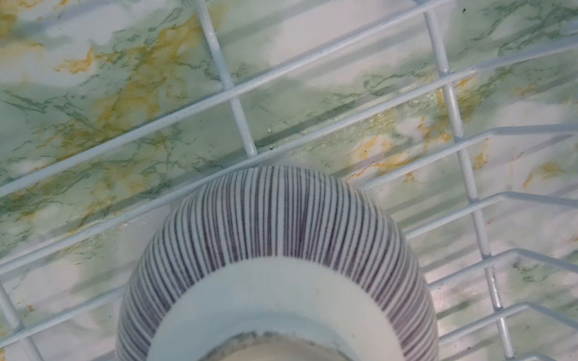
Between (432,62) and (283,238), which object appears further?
(432,62)

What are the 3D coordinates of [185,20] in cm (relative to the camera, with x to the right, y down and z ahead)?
(-4.3, -6.1, 16.1)

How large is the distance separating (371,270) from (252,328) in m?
0.036

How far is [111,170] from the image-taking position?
163 mm

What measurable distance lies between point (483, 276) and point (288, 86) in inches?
5.28

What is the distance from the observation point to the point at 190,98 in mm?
165

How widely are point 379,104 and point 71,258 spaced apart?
152 millimetres

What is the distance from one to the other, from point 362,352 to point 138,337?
0.198 feet

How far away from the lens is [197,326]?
9.1cm

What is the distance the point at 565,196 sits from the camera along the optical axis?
0.200 metres

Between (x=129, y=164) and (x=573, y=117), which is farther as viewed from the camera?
(x=573, y=117)

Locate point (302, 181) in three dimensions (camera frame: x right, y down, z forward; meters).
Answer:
(0.004, 0.001, 0.115)

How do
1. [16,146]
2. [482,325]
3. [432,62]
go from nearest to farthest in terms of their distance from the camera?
[16,146] → [432,62] → [482,325]

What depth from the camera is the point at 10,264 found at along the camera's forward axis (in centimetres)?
16.1

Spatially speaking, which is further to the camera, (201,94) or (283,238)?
(201,94)

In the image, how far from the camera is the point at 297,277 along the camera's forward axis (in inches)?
3.68

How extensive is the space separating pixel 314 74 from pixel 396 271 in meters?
0.096

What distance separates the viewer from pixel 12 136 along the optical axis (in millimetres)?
155

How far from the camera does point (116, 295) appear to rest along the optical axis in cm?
16.9

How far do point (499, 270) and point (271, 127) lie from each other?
13.6 centimetres

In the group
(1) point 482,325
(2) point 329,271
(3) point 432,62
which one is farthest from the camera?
(1) point 482,325

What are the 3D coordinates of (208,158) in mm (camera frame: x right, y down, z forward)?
(-35, -9, 169)

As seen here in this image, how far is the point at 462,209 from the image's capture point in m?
0.191
